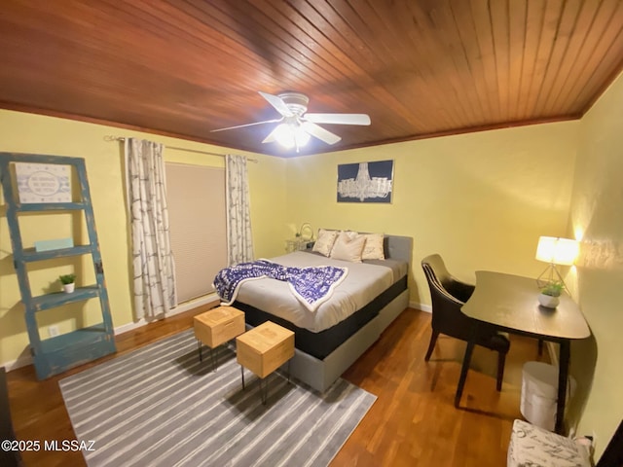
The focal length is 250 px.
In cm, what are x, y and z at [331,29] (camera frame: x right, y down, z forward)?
(10, -101, 123)

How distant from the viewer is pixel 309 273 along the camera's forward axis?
8.96 ft

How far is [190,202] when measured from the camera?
11.3 feet

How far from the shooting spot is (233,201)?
3.83 m

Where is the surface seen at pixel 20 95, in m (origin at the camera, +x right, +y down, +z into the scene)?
(-2.32, -1.10, 1.98)

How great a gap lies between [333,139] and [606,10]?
1691 millimetres

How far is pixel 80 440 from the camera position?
5.25 feet

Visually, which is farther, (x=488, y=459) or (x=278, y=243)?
(x=278, y=243)

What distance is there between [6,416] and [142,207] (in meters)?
2.14

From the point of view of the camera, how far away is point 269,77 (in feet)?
5.57

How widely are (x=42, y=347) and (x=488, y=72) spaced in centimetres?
416

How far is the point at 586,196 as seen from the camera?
6.46 feet

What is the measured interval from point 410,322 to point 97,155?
4.07 metres

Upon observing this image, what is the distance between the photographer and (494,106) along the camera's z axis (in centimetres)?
226

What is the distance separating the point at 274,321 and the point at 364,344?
92 cm

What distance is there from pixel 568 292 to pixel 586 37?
1.93 metres

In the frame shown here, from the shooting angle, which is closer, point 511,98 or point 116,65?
point 116,65

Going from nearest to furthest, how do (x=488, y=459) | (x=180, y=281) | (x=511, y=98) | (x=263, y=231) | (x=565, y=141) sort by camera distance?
(x=488, y=459) → (x=511, y=98) → (x=565, y=141) → (x=180, y=281) → (x=263, y=231)

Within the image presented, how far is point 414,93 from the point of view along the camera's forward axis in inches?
77.4

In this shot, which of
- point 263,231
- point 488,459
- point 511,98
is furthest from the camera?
point 263,231

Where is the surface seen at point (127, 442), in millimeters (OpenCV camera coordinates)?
(-1178, 1334, 1581)

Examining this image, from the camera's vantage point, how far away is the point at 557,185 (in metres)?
2.52

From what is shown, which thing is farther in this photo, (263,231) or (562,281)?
(263,231)
